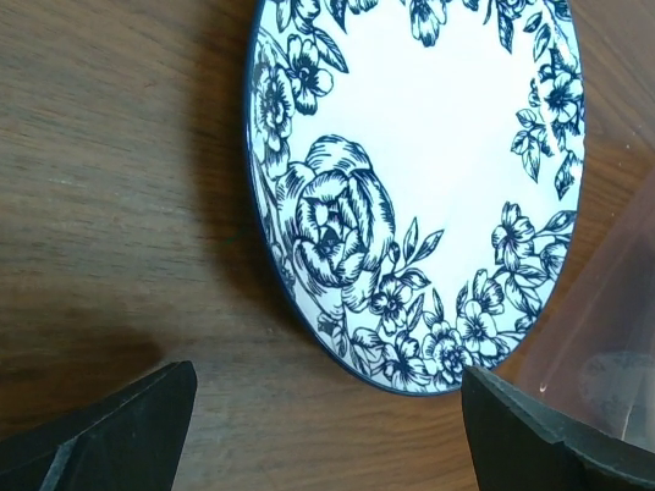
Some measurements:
[INFO] the blue-patterned plate at (416, 125) offset from gripper (L/R) (centimeters; use signs: + is right): 3.6
[INFO] the blue-patterned plate at (416, 125) axial distance ahead of gripper (centimeters): 11.0
